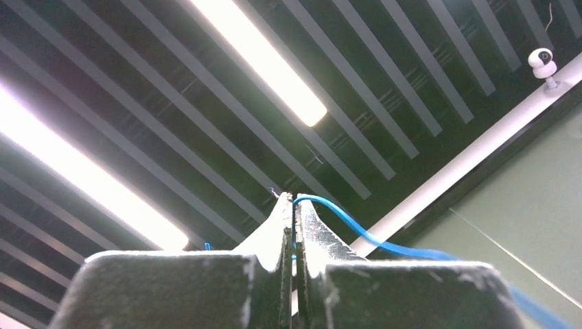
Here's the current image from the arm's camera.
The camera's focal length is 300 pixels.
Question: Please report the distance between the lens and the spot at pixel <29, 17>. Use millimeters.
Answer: 1137

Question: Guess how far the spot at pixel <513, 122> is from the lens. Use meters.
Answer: 1.252

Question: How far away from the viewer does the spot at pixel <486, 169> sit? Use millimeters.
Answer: 1242

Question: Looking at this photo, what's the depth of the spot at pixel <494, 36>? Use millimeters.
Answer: 1341

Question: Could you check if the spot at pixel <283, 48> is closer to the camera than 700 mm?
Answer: no

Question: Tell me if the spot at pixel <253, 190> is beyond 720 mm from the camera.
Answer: yes

